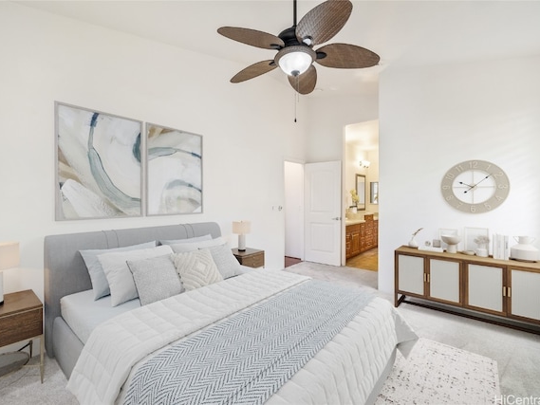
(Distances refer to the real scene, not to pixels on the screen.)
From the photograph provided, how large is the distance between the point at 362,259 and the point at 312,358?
190 inches

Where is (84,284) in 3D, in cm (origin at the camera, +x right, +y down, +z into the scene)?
(-164, 72, 241)

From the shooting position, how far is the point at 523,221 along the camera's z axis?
3041mm

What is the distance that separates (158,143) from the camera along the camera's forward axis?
307 centimetres

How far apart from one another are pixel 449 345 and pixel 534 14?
9.78 ft

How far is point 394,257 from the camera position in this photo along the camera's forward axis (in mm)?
3620

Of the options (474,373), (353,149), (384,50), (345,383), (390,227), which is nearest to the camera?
(345,383)

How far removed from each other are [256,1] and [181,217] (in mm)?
2369

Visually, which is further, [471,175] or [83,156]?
[471,175]

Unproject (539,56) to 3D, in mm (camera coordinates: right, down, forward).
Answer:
(2881, -1562, 2938)

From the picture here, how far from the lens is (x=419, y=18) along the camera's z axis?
2510mm

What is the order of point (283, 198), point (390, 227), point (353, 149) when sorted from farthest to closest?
point (353, 149) → point (283, 198) → point (390, 227)

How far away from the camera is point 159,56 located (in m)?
3.08

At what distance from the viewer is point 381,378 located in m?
1.81

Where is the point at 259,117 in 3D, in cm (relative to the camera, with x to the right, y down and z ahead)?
(-17, -137, 439)

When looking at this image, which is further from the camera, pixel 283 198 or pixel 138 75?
pixel 283 198

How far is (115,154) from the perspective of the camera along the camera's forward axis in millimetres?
2730

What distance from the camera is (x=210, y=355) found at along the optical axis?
1.36 metres

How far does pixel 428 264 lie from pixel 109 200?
356 centimetres

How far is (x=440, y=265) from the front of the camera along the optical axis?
3.15 m

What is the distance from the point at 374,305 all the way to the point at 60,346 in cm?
240

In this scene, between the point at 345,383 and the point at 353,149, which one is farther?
the point at 353,149

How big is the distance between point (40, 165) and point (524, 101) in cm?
486
